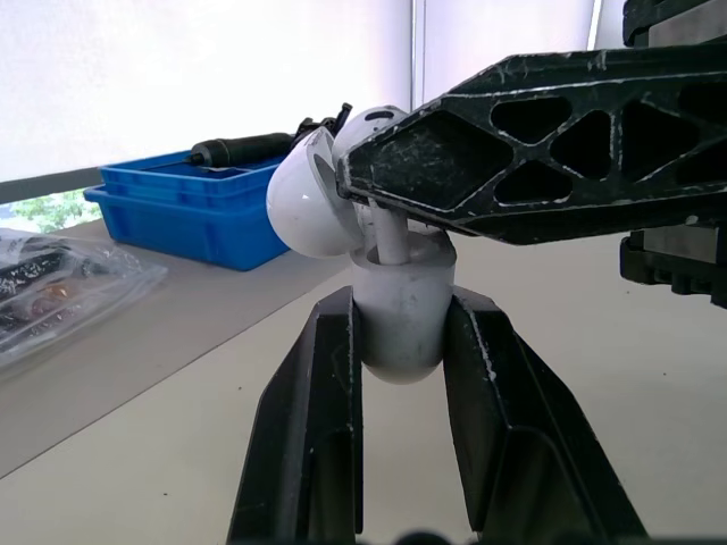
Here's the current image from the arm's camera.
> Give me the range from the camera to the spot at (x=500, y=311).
7.8 cm
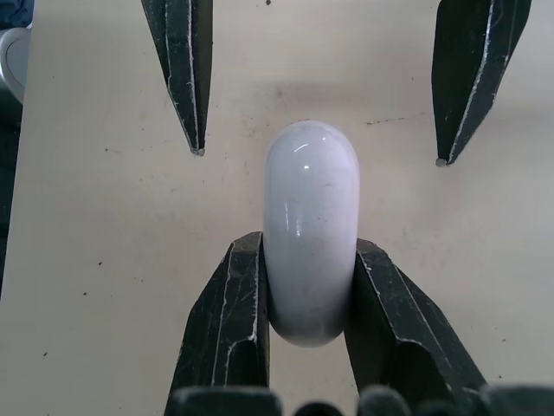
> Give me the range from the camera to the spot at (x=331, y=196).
6.7 cm
